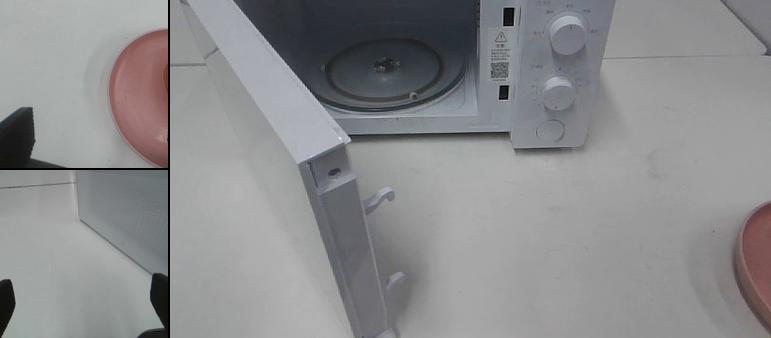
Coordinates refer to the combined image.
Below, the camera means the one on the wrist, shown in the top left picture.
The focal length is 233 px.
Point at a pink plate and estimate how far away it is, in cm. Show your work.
Location: (139, 105)
Opposite edges: (137, 154), (161, 28)
Apparent span = √((161 - 137)² + (154 - 28)²) = 128 px
Real span ≈ 18.9 cm
Distance = focal length × real span / apparent span = 233 × 18.9 / 128 = 34.4 cm
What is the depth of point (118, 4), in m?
0.417
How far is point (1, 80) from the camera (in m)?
0.349
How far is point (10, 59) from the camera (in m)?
0.363
